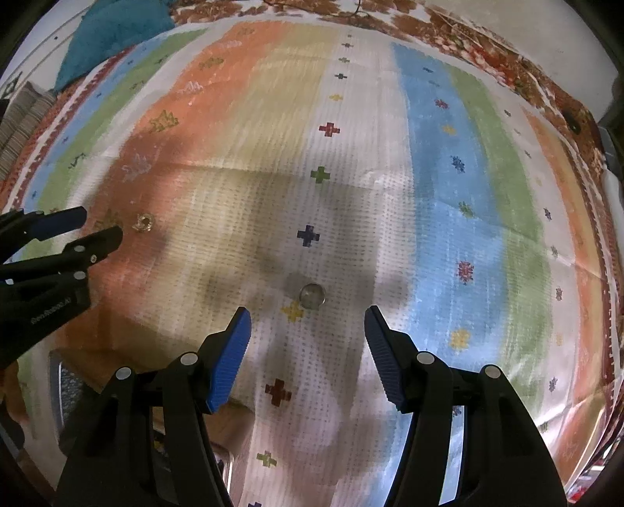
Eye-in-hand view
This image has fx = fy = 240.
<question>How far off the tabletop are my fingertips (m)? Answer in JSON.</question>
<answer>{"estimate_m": 0.032}</answer>
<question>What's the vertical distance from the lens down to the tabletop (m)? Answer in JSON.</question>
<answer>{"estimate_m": 0.165}</answer>
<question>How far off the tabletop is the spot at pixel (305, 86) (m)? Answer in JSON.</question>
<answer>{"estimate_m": 0.000}</answer>
